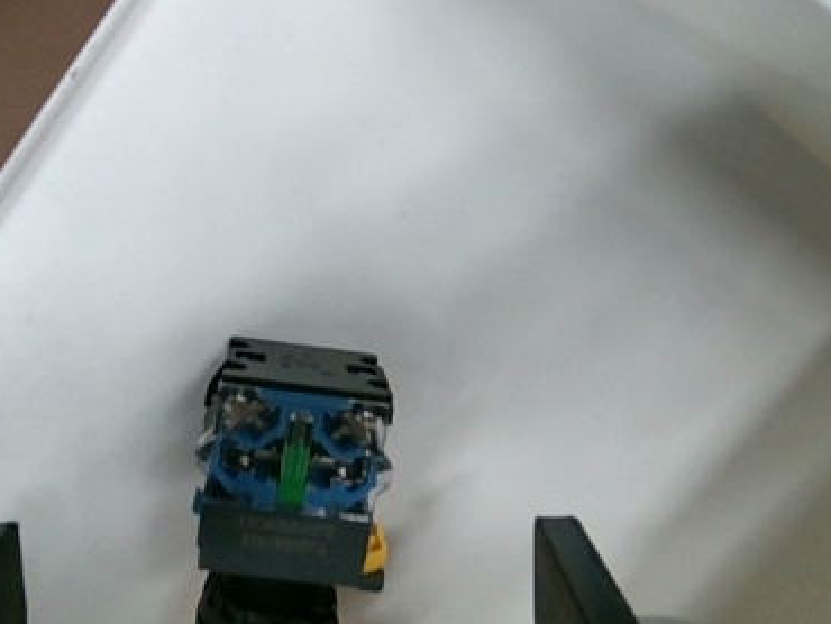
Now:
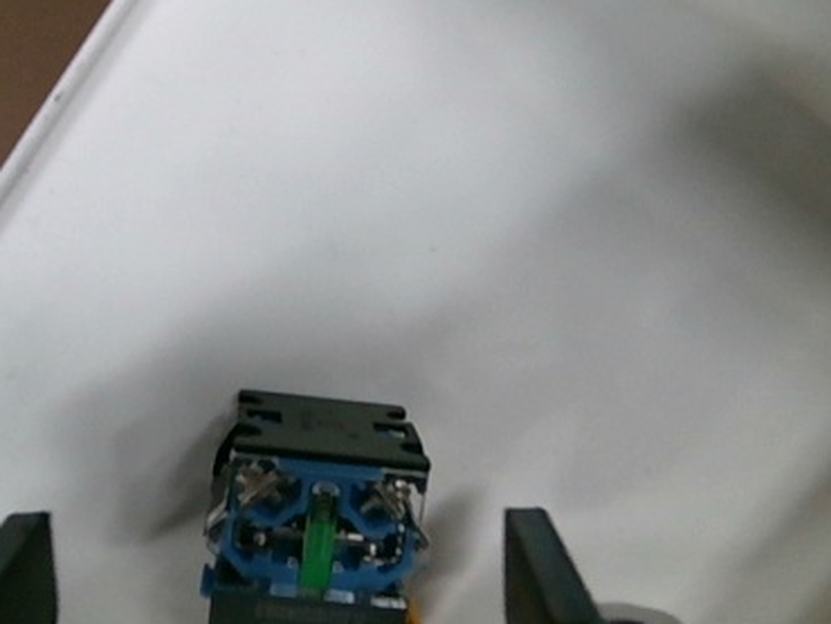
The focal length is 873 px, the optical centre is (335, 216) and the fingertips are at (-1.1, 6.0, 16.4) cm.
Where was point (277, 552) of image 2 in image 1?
[259, 471]
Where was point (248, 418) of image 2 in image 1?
[236, 358]
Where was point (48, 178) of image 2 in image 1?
[64, 145]
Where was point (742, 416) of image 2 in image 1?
[687, 369]
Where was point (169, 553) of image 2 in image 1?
[165, 470]
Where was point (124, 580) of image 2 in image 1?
[125, 494]
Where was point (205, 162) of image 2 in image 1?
[205, 136]
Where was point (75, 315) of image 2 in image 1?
[86, 268]
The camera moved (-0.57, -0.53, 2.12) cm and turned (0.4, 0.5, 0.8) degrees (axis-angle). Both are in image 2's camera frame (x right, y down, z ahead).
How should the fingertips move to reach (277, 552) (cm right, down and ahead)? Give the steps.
Match in image 1: (259, 471)
Lens distortion: small
With the camera's turn undone = (259, 471) rotated by (-0.4, -0.5, -0.8) degrees = (255, 479)
Parallax in y = 479 - 552 = -73 px
Pixels from centre = 479 - 216 = 263 px
Depth = (focal length × move down - pixels from centre × move ahead) / parallax = (873 × (-0.53) - 263 × 2.12) / (-73) = (-462.69 - 557.56) / (-73) = -1020.25 / (-73) = 14.0 cm
Right of the camera = (x - centre x) × depth / focal length = (277 - 335) × 14.0 / 873 = -0.9 cm
Down from the camera = (y - centre y) × depth / focal length = (552 - 216) × 14.0 / 873 = 5.4 cm
Offset = (right, down, depth) - fingertips = (-0.9, 5.4, 14.0) - (-1.1, 6.0, 16.4) = (0.2, -0.6, -2.4) cm
Between the fingers? yes
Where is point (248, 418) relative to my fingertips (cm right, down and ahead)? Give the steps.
Match in image 1: (236, 358)
Lens distortion: small
With the camera's turn undone = (236, 358) rotated by (-0.4, -0.5, -0.8) degrees = (230, 366)
Parallax in y = 366 - 418 = -52 px
Pixels from centre = 366 - 216 = 150 px
Depth = (focal length × move down - pixels from centre × move ahead) / parallax = (873 × (-0.53) - 150 × 2.12) / (-52) = (-462.69 - 318) / (-52) = -780.69 / (-52) = 15.0 cm
Right of the camera = (x - centre x) × depth / focal length = (248 - 335) × 15.0 / 873 = -1.5 cm
Down from the camera = (y - centre y) × depth / focal length = (418 - 216) × 15.0 / 873 = 3.5 cm
Offset = (right, down, depth) - fingertips = (-1.5, 3.5, 15.0) - (-1.1, 6.0, 16.4) = (-0.4, -2.5, -1.4) cm
Between the fingers? no
